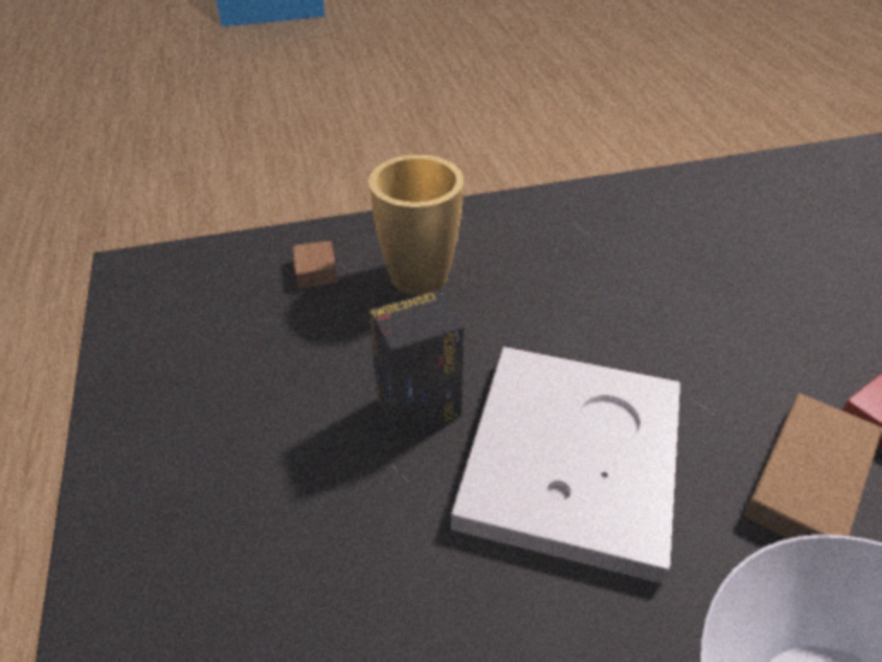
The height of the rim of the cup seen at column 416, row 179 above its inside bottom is 8 cm.
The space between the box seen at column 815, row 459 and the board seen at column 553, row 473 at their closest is 4 cm.
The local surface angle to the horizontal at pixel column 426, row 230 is 86 deg.
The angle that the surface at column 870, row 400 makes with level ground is 1 deg.
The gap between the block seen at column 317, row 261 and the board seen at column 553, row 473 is 13 cm.
